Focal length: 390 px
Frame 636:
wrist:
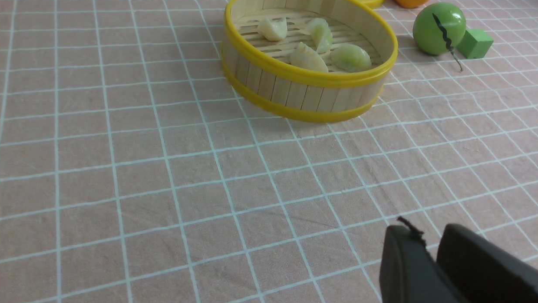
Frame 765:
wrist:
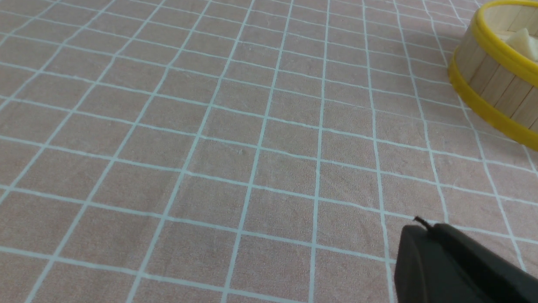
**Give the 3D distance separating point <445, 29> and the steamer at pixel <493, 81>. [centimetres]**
22.7 centimeters

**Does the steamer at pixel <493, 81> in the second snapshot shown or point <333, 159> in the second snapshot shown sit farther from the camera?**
The steamer at pixel <493, 81> in the second snapshot shown

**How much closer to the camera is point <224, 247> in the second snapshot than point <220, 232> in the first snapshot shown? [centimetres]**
11.6 centimeters

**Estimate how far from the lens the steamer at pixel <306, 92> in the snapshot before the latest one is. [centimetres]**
44.9 centimeters

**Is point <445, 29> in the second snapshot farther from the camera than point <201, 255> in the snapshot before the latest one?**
Yep

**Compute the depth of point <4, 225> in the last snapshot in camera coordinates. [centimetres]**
22.5 centimeters

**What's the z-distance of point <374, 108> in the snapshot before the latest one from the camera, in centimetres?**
53.0 centimeters

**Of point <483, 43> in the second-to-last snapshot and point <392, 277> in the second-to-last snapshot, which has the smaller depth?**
Point <392, 277> in the second-to-last snapshot

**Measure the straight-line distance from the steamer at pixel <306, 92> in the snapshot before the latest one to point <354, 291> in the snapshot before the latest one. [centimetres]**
22.1 centimeters

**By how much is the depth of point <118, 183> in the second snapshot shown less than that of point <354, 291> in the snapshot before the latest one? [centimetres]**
7.7 centimeters

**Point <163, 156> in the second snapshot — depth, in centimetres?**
28.7 centimeters

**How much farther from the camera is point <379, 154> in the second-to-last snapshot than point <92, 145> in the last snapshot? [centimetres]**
18.7 centimeters

